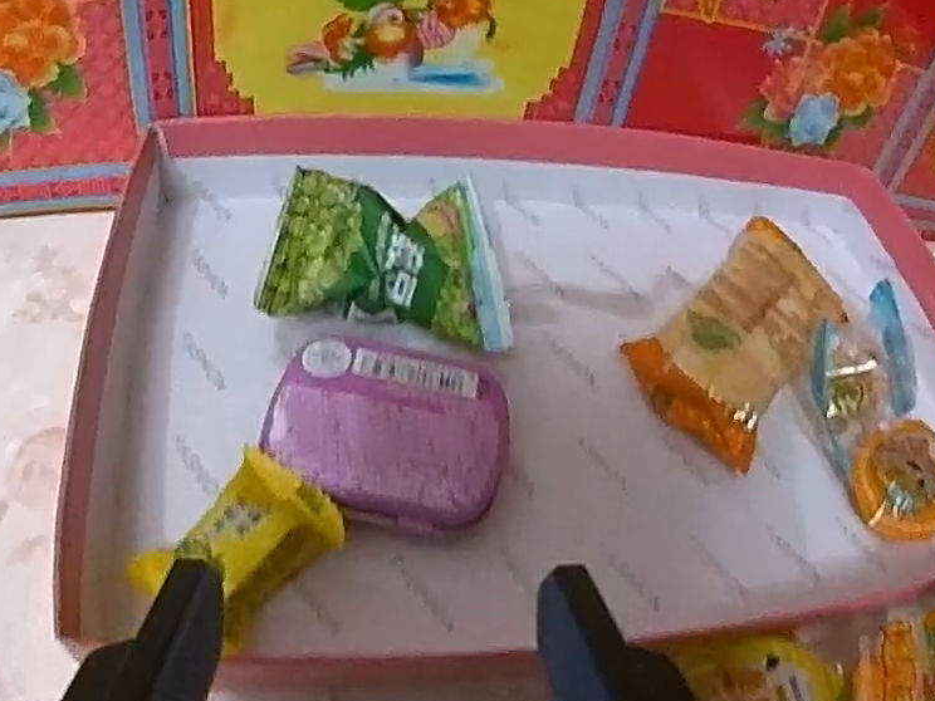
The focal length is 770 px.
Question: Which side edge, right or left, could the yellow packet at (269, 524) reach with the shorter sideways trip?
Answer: Left

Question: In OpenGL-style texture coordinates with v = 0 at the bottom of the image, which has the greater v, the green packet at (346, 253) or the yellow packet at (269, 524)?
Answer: The green packet

